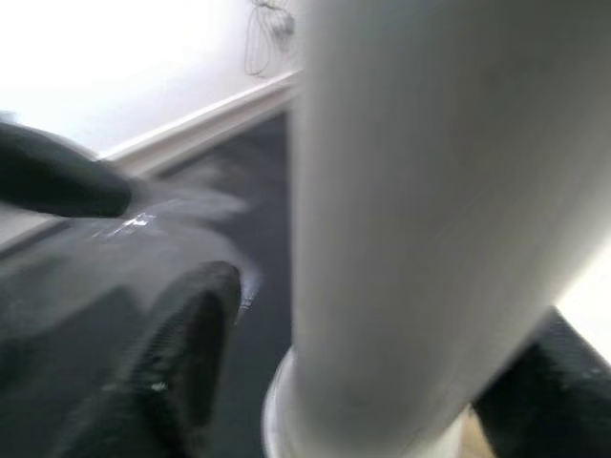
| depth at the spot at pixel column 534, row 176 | 0.029 meters. |
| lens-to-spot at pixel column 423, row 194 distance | 0.032 meters. |
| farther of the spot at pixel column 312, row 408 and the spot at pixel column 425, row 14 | The spot at pixel column 312, row 408. |
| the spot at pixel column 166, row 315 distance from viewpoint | 0.070 meters. |
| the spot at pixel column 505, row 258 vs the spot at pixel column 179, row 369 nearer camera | The spot at pixel column 505, row 258. |
